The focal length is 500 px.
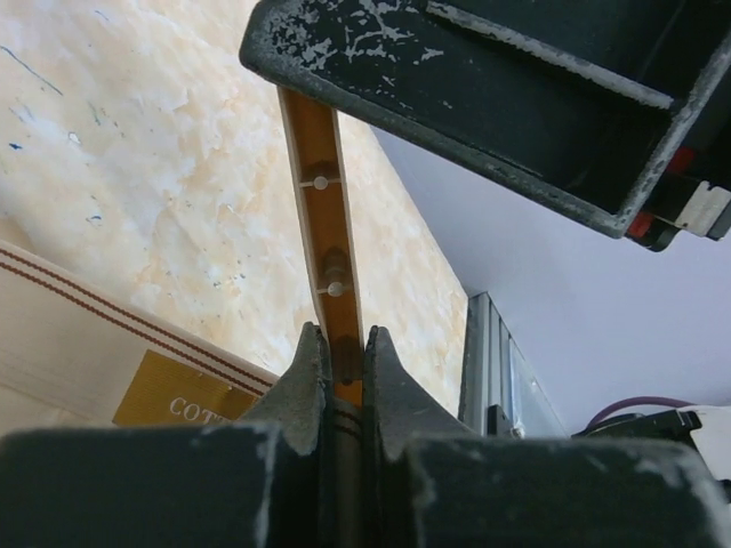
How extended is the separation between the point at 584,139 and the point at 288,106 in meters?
0.060

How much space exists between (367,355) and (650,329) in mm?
649

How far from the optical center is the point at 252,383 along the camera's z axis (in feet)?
0.620

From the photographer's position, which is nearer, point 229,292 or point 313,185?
point 313,185

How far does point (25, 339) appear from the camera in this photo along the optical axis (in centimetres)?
14.2

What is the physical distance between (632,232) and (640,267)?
1.922ft

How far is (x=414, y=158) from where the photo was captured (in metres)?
0.589

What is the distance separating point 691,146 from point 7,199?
0.188m

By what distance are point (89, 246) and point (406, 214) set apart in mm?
378

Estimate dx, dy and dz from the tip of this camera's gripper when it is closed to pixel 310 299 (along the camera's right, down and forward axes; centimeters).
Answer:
(-2.9, -0.4, 14.1)

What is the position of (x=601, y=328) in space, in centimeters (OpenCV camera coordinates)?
(31.5, 7.3, 66.7)

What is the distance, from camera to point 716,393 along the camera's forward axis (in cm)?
67.1

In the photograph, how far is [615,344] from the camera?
2.206 ft

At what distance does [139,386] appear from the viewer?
0.158 m

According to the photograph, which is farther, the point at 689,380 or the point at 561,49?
the point at 689,380

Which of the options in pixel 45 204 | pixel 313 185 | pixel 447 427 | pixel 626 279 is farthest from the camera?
pixel 626 279

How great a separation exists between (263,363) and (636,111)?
0.613 feet

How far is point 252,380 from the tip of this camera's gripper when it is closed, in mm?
61

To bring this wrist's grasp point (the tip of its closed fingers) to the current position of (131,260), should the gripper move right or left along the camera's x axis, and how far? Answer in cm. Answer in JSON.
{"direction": "left", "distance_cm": 8.7}

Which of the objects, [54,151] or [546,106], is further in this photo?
[54,151]

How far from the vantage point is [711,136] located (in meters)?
0.094

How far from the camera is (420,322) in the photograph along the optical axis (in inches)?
16.96

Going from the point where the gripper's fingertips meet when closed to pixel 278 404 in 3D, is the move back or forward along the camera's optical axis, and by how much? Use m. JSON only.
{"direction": "back", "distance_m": 0.062}

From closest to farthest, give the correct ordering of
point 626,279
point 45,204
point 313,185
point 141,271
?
point 313,185
point 45,204
point 141,271
point 626,279

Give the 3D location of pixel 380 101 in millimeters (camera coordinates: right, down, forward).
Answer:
(3, -33, 95)

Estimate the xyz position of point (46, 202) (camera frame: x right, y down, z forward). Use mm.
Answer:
(-111, -25, 167)

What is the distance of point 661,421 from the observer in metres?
0.353
